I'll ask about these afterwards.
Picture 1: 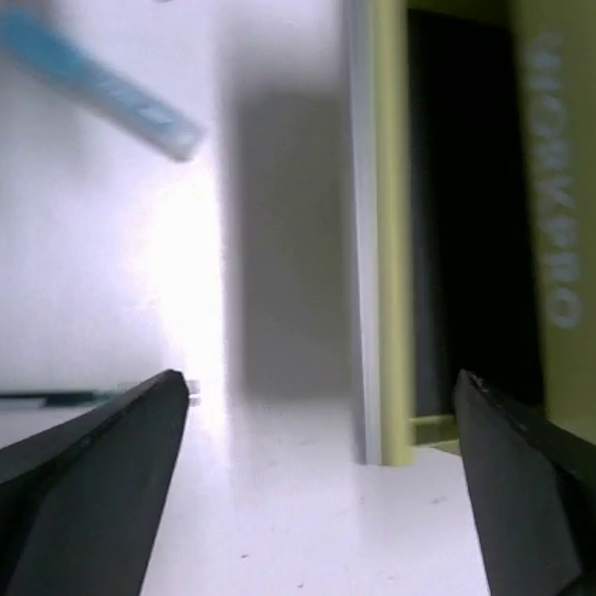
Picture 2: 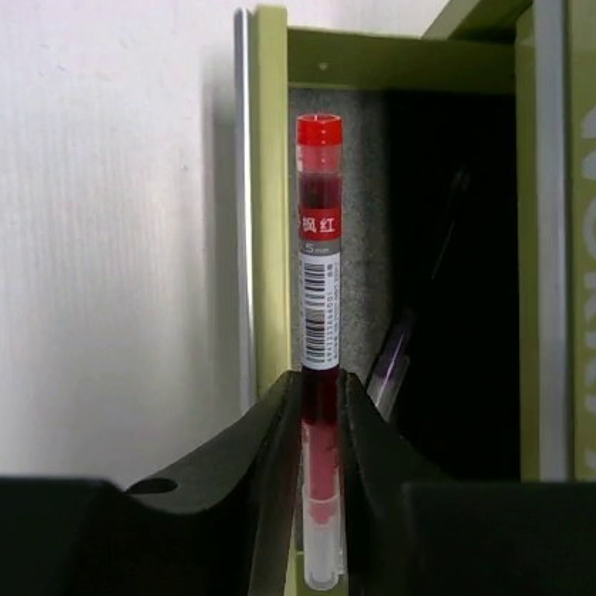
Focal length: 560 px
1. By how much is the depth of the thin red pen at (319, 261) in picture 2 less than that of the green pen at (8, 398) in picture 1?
17.7 cm
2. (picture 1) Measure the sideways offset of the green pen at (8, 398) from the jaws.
17.3 cm left
